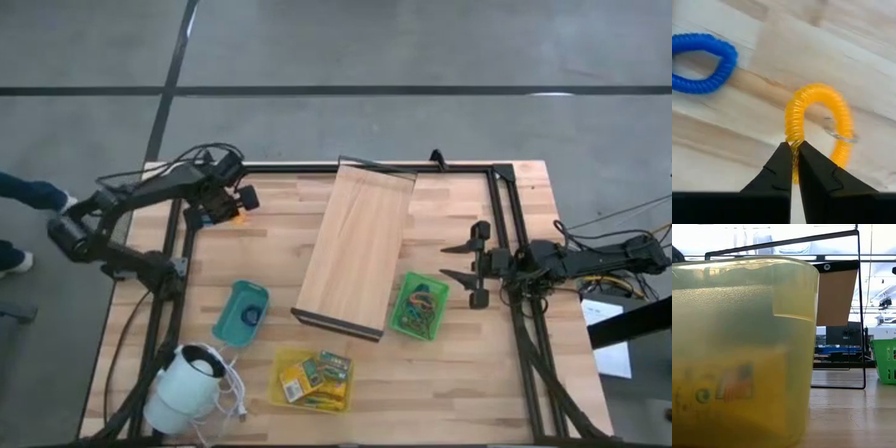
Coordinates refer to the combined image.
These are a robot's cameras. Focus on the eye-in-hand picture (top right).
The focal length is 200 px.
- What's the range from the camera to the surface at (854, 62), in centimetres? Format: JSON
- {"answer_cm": 14.4}
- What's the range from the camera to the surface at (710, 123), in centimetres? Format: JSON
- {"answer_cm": 14.2}
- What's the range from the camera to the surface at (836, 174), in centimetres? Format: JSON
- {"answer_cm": 6.9}
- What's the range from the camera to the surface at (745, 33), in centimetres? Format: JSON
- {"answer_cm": 13.3}
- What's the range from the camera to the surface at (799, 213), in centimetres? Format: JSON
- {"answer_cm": 16.4}
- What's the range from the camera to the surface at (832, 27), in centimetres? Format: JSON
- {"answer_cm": 13.8}
